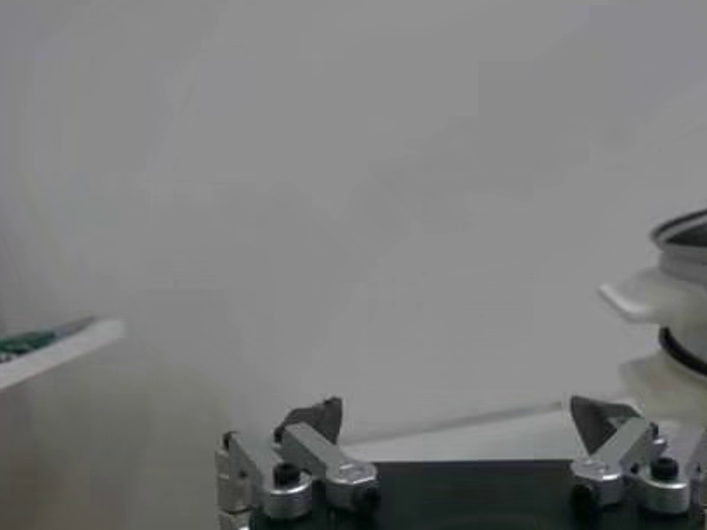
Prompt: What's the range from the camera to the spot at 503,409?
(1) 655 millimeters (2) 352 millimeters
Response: 1

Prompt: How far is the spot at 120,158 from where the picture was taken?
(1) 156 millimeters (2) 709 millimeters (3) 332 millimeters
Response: 2

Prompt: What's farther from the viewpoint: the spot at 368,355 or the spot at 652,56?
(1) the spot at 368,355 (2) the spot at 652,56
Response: 1

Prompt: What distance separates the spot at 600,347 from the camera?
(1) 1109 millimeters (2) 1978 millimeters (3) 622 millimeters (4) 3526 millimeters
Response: 3

